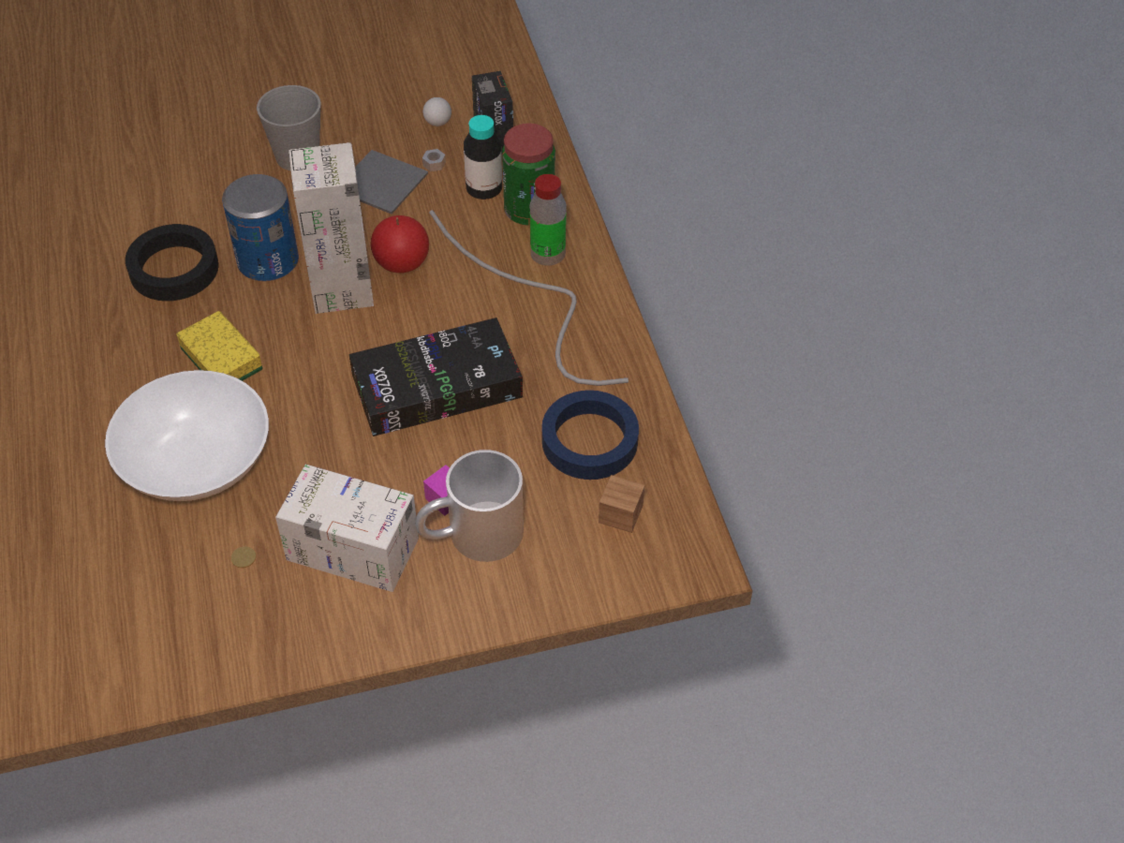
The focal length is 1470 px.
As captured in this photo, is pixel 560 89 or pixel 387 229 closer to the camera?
pixel 387 229

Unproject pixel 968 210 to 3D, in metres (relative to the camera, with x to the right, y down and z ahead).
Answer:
(0.834, -0.433, 3.013)

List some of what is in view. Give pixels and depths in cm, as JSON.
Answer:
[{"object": "bottle", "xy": [482, 159], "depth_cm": 179.3}]

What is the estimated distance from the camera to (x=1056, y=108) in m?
3.22

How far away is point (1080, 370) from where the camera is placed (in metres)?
2.74

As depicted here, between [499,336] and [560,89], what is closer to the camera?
[499,336]

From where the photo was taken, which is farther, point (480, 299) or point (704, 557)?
point (480, 299)

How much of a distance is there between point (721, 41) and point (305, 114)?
1.70m

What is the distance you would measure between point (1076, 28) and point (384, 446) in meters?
2.45

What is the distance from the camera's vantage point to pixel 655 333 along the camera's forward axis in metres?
2.79

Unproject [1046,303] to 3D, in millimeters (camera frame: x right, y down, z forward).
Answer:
(940, -228, 2849)

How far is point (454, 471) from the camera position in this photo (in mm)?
1477

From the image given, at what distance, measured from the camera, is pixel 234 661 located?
1431mm

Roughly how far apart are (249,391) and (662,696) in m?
1.00

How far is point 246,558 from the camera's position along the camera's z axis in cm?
150.3

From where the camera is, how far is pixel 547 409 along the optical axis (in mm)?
1601

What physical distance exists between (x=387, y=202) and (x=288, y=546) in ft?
1.75

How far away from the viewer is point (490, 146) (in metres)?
1.79
